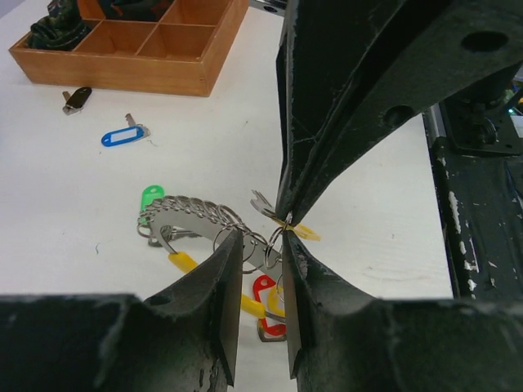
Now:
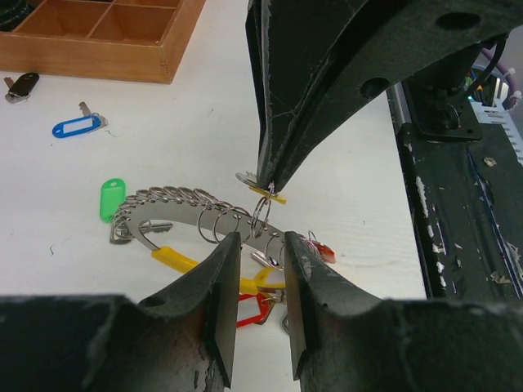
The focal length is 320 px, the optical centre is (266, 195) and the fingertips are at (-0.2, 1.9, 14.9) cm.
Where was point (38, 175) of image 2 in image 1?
[88, 180]
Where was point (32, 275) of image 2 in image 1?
[79, 271]
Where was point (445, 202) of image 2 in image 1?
[480, 219]
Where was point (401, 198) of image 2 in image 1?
[433, 212]
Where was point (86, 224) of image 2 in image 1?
[127, 226]
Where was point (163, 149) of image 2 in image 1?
[199, 159]
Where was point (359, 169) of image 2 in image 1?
[390, 182]
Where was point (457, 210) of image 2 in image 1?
[492, 227]
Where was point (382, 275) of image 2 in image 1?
[410, 290]
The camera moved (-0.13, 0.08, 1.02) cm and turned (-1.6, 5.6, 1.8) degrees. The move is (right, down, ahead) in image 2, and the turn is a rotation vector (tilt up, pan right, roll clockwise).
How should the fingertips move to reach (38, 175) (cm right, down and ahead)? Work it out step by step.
Match in image 1: (88, 180)
Lens distortion: small
Without the rotation = (88, 180) rotated by (1.6, -5.6, -1.8) degrees = (44, 176)
Shift in x = 44 − 38 = 6 px, too small to triangulate
Depth ≈ 30.3 cm
Right of the camera ≈ -21.9 cm
Down from the camera ≈ -1.9 cm
From the fingertips = (right, down, depth) − fingertips = (-21.9, -1.9, 30.3) − (-0.2, 1.9, 14.9) = (-21.7, -3.8, 15.4) cm
Between the fingers? no
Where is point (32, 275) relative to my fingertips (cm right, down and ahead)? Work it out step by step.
Match in image 1: (79, 271)
Lens distortion: small
Without the rotation = (79, 271) rotated by (1.6, -5.6, -1.8) degrees = (38, 273)
Shift in x = 38 − 32 = 6 px, too small to triangulate
Depth ≈ 24.8 cm
Right of the camera ≈ -18.4 cm
Down from the camera ≈ 6.3 cm
From the fingertips = (right, down, depth) − fingertips = (-18.4, 6.3, 24.8) − (-0.2, 1.9, 14.9) = (-18.2, 4.4, 9.9) cm
Between the fingers? no
